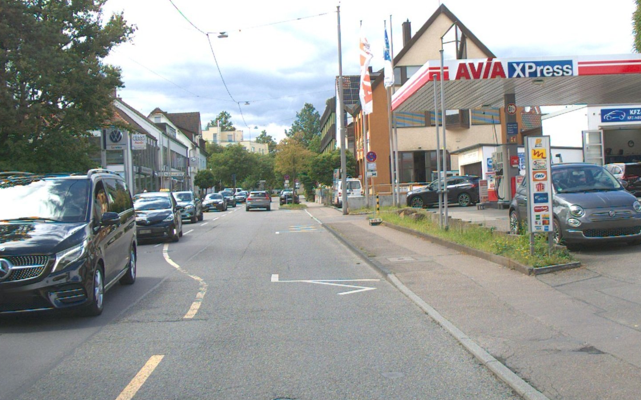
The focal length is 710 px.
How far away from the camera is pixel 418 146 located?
51.1 m

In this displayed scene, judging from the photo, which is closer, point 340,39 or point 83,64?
point 83,64

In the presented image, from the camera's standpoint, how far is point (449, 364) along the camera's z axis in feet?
21.4

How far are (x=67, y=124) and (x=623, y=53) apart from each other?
2170 cm

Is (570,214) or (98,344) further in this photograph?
(570,214)

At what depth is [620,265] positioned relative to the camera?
445 inches

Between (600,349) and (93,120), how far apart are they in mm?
28184

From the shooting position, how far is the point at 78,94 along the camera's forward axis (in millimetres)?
29798

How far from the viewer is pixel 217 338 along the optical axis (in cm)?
760

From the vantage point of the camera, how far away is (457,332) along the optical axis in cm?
779

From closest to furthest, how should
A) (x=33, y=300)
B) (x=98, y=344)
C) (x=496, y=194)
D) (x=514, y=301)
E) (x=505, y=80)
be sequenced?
(x=98, y=344), (x=33, y=300), (x=514, y=301), (x=505, y=80), (x=496, y=194)

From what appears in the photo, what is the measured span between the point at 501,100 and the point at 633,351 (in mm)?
21120

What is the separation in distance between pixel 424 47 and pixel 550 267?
41.7 m

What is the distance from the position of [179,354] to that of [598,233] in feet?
26.9

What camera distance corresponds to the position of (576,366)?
238 inches

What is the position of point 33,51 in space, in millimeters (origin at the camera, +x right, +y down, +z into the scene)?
(-8621, -4265, 21618)

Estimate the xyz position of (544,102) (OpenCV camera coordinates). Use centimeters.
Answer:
(877, -364, 2781)

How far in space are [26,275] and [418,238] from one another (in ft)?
41.7

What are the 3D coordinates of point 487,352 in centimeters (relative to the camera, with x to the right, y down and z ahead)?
(159, 138, 681)

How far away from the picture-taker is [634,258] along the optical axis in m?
11.8

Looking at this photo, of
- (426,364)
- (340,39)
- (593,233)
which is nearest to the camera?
(426,364)

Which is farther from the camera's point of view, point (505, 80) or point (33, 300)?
point (505, 80)

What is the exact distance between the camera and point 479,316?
8434 mm
